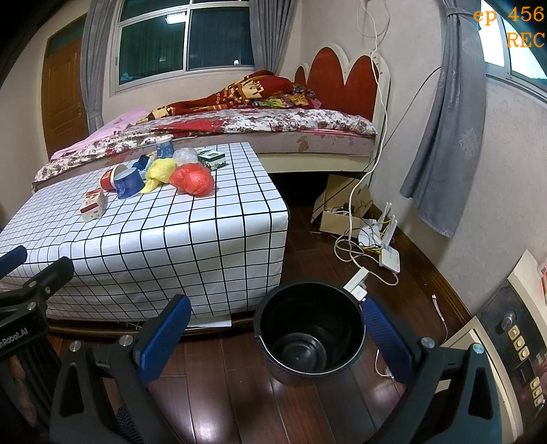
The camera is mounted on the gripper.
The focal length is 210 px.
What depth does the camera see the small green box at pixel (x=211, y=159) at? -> Looks like 49.0 cm.
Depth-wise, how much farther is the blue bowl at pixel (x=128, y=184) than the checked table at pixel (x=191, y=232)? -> The blue bowl at pixel (x=128, y=184) sits 6.5 cm further back.
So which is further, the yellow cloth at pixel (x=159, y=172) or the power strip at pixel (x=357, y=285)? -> The farther one is the power strip.
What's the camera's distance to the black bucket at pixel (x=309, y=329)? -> That's 58.3 cm.
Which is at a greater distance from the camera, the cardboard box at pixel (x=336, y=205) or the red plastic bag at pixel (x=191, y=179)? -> The cardboard box lies farther out.
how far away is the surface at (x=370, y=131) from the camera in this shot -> Roughly 90.4 cm.
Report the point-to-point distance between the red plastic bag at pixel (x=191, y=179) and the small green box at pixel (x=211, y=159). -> roughly 13.8 cm
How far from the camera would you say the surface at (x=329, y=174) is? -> Approximately 112.4 cm.
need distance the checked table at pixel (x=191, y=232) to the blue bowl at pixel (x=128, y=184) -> roughly 23.9 cm
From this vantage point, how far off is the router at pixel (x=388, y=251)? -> 87.3 cm.
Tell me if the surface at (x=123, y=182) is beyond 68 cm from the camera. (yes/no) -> no
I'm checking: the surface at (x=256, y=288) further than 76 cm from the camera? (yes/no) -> no
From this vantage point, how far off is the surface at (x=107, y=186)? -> 41.7 cm, roughly.
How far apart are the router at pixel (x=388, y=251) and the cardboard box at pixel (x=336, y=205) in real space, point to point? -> approx 42.2 cm
